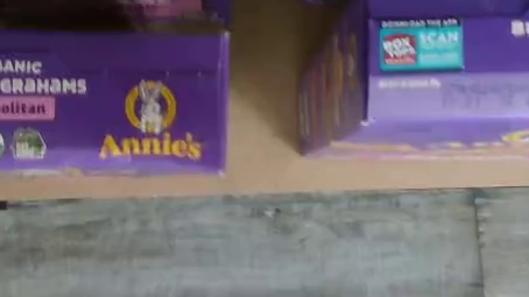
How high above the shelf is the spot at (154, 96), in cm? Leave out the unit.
20.2
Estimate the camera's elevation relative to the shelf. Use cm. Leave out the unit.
41.5
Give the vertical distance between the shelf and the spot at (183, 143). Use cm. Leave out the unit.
20.2
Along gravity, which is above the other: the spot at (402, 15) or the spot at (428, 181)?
spot at (402, 15)
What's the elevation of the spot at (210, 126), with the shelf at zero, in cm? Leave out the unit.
20.2
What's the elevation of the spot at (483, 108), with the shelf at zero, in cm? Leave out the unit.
20.0
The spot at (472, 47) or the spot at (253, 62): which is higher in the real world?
spot at (472, 47)
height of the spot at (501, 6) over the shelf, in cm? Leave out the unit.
20.2
